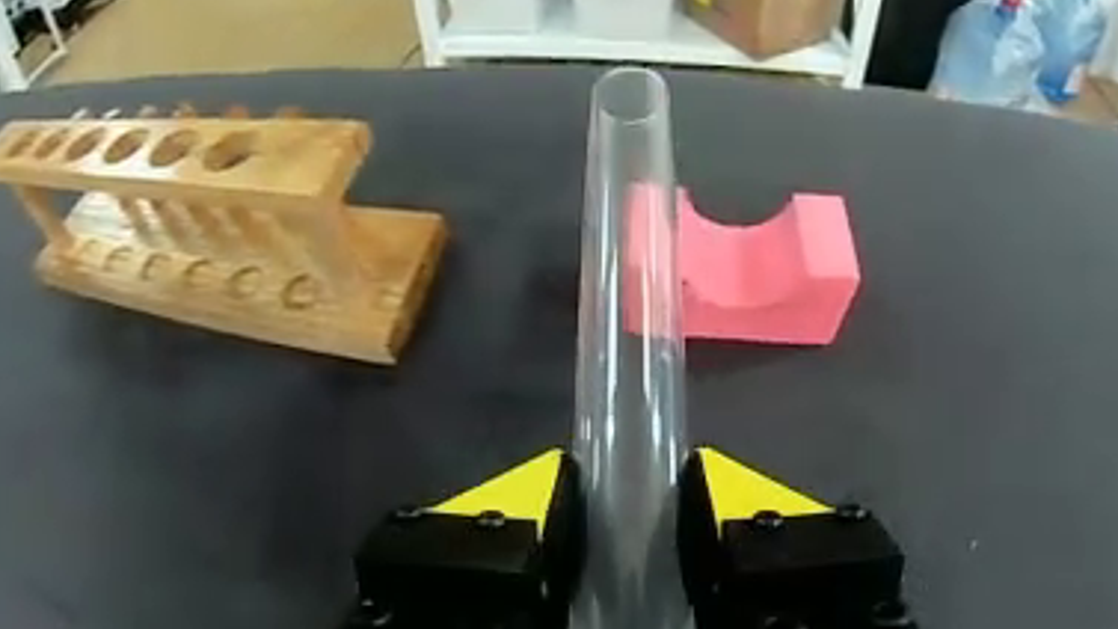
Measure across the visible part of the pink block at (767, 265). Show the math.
Actual size ≈ 4.7 cm
Edges: (766, 342), (768, 217)
Size in pixels = √((768 - 766)² + (342 - 217)²) = 125 px
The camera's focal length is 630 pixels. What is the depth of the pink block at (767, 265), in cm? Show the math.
Distance from the camera = focal length · actual size / size in pixels = 630 · 4.7 / 125 = 23.7 cm
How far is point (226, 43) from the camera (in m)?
1.91
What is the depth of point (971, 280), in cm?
25.6
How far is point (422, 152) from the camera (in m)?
0.30
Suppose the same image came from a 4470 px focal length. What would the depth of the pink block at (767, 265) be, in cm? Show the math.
Distance from the camera = focal length · actual size / size in pixels = 4470 · 4.7 / 125 = 168.1 cm
